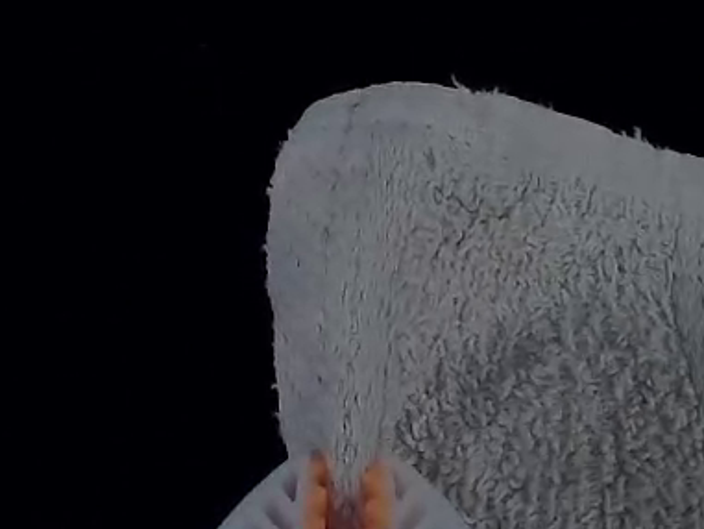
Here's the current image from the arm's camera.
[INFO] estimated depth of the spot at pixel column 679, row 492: 15.5 centimetres
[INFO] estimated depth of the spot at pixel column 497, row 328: 15.8 centimetres
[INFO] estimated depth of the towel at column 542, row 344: 15.9 centimetres
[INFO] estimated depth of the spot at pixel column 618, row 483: 15.5 centimetres
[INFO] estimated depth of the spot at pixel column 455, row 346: 15.7 centimetres
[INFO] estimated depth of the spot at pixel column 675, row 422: 15.8 centimetres
